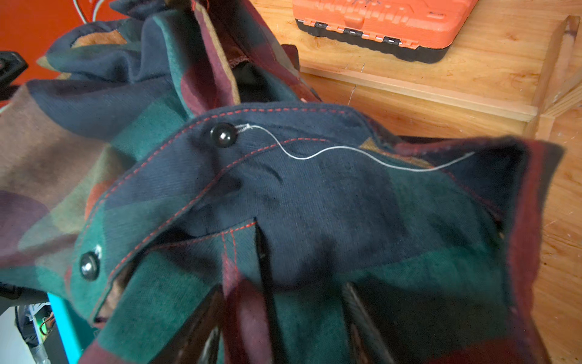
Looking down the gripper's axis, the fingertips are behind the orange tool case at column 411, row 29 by 0.27 meters.
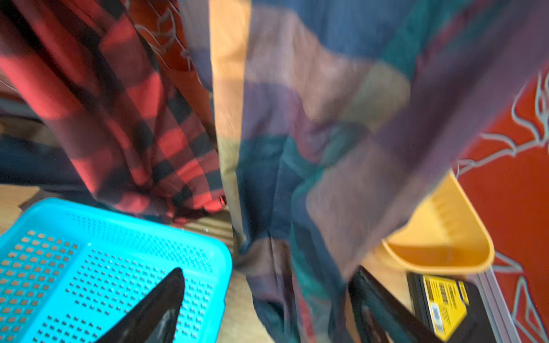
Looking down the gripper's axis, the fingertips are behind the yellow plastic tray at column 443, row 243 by 0.19 meters.
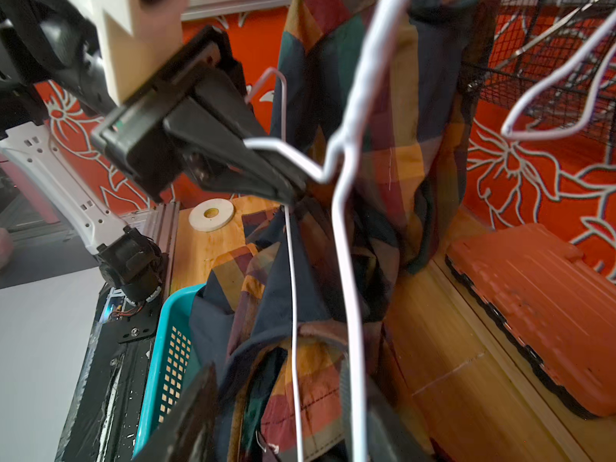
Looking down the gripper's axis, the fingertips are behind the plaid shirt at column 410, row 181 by 0.31 meters.
